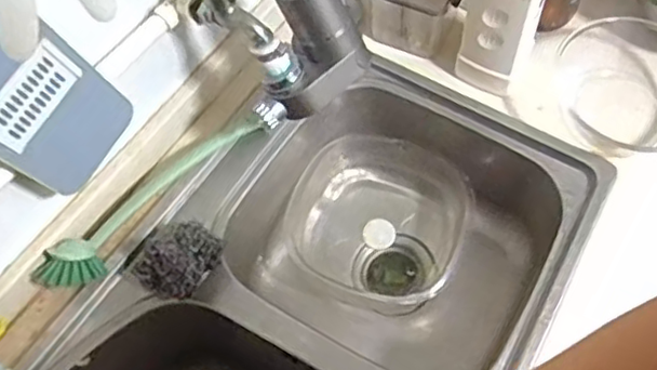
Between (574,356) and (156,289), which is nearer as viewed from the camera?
(574,356)

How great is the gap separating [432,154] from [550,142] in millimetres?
165

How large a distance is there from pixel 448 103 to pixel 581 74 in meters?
0.173

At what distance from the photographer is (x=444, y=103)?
2.712 ft

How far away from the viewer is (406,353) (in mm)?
860

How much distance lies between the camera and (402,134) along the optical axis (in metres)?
0.892

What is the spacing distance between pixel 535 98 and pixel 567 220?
0.527 ft

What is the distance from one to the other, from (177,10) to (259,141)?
0.189m

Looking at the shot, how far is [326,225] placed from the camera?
35.73 inches

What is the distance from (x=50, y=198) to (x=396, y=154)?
424 millimetres

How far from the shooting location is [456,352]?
0.833 metres

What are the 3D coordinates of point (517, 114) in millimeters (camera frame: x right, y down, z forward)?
(238, -89, 825)

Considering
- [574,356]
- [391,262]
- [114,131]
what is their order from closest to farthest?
[574,356] → [114,131] → [391,262]

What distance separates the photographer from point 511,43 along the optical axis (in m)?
0.737

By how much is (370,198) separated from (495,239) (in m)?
0.178

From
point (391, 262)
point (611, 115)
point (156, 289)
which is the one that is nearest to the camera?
point (156, 289)

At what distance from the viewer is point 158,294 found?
72.8 centimetres

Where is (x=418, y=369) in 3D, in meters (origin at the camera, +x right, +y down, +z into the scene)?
(0.114, 0.224, 0.843)

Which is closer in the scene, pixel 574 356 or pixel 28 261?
pixel 574 356

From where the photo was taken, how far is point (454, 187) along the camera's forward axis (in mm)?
909

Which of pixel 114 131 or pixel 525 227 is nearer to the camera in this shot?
pixel 114 131

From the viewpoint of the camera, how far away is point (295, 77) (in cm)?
68.6

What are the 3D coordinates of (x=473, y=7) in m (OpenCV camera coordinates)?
(0.163, -0.198, 0.732)
